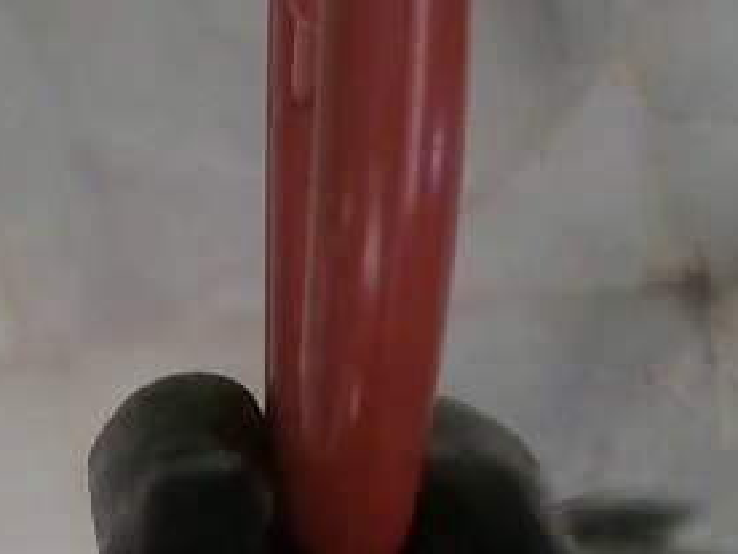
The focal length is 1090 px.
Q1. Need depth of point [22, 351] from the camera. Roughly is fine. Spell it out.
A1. Sixty-five centimetres.

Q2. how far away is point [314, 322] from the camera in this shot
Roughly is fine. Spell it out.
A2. Seven centimetres.

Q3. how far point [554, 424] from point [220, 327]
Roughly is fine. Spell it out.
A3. Twenty centimetres.

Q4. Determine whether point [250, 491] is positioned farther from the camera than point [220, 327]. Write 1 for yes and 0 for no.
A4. 0

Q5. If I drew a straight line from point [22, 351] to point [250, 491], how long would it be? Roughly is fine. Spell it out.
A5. Sixty-two centimetres.

